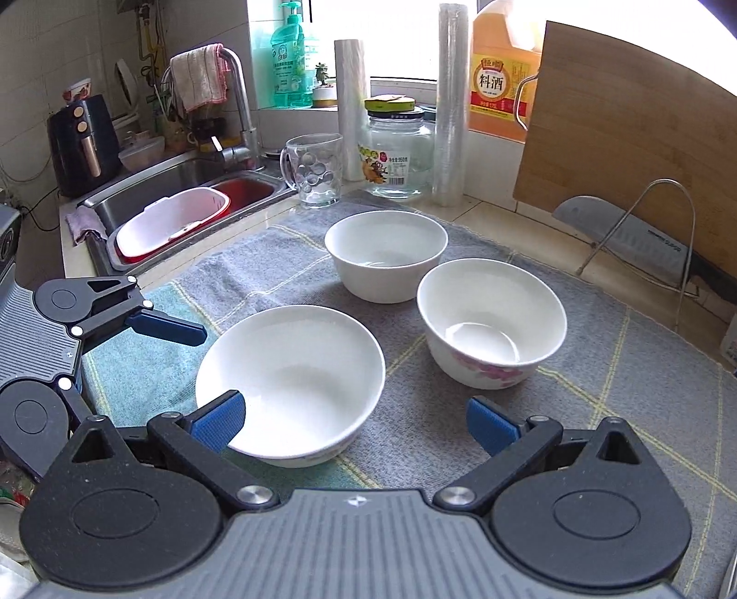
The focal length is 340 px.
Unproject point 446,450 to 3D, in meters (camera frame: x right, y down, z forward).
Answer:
(0.058, 0.088, 0.205)

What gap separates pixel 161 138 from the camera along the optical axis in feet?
2.83

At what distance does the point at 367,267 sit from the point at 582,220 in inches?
10.50

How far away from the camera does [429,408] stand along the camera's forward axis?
0.23 meters

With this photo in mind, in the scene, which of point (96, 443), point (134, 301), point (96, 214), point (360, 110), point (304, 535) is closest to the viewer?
point (304, 535)

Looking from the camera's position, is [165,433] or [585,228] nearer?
[165,433]

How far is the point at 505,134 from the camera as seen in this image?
1.349 feet

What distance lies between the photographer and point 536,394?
230 millimetres

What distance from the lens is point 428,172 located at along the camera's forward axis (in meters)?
0.47

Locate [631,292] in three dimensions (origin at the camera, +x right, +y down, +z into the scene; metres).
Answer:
(0.330, -0.027, 0.314)

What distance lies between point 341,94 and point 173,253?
35.5 centimetres

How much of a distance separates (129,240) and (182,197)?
0.461 ft

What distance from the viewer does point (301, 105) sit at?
2.269 ft

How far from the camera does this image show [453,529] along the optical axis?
0.135ft

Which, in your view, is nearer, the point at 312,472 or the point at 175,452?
the point at 175,452

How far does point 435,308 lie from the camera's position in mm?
258

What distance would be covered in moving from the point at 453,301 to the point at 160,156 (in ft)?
3.42

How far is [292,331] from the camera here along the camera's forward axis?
0.763 feet

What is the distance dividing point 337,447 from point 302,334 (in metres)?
0.09

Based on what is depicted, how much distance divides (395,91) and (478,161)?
29.0 centimetres

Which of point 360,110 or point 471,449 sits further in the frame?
point 360,110

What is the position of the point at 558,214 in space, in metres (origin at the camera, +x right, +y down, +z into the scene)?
(0.236, -0.116, 0.337)

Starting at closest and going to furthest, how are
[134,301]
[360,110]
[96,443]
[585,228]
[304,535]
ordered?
[304,535]
[96,443]
[134,301]
[585,228]
[360,110]
